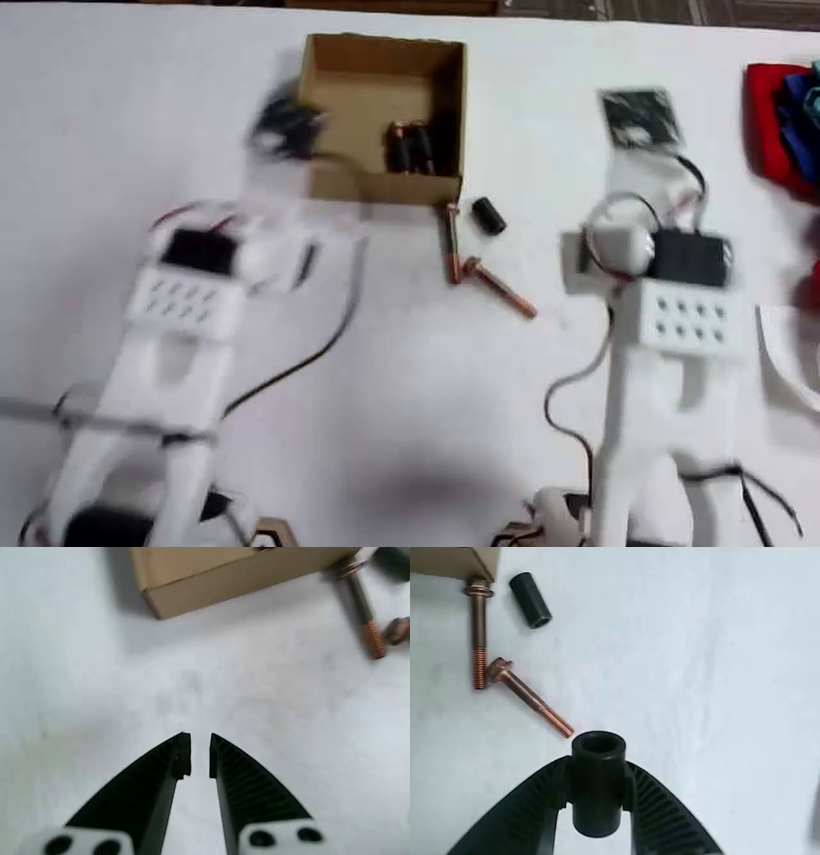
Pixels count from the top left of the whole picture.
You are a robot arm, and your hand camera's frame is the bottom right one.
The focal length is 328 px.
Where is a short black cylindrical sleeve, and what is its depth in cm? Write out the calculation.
Location: (531, 610)
Opposite edges: (518, 606), (541, 594)
Size in the image = √((541 − 518)² + (606 − 594)²) = 26 px
Actual size ≈ 1.8 cm
Depth = focal length × actual size / size in the image = 328 × 1.8 / 26 = 22.7 cm
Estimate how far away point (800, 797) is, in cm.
24.7
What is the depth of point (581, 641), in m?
0.239
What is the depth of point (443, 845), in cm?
23.6
